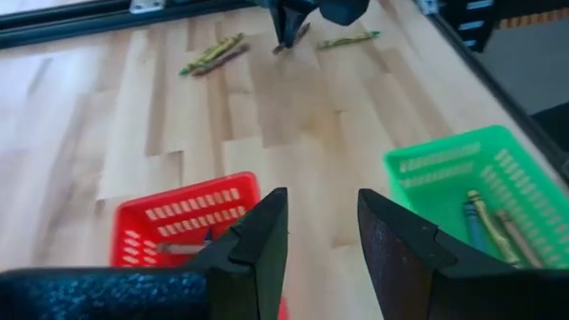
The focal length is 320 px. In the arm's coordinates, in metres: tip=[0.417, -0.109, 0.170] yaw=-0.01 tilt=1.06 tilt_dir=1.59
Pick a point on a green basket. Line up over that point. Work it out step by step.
Green basket: at (478, 160)
Spot straight below the gripper: (322, 318)
Gap right in the image ≈ 0.147 m
Gap up in the image ≈ 0.118 m
Image right, in the arm's axes = (cos(yaw), sin(yaw)) = (cos(-0.01), sin(-0.01)) = (1.000, -0.010)
Image up, in the arm's axes = (-sin(yaw), cos(yaw)) = (0.010, 1.000)
Move = gap right × image right + gap up × image up = 0.147 × (1.000, -0.010) + 0.118 × (0.010, 1.000) = (0.148, 0.117) m
New position = tip + move = (0.417, -0.109) + (0.148, 0.117) = (0.565, 0.008) m
Length of the move = √(0.148² + 0.117²) = 0.189 m
Lined up before the move (within 0.02 m)? 0.189 ≥ 0.02, so no
